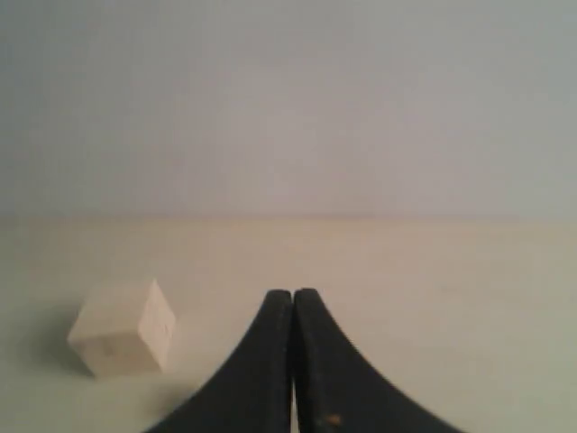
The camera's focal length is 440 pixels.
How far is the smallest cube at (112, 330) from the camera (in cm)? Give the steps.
Physical span ≈ 12.0 cm
Edge pixels: (69, 335), (175, 323)
Span in pixels = √((175 − 69)² + (335 − 323)²) = 107 px
Depth = focal length × physical span ÷ span in pixels = 440 × 12.0 ÷ 107 = 49.3 cm
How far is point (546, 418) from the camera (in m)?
0.381
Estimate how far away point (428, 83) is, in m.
0.524
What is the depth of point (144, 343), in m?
0.478
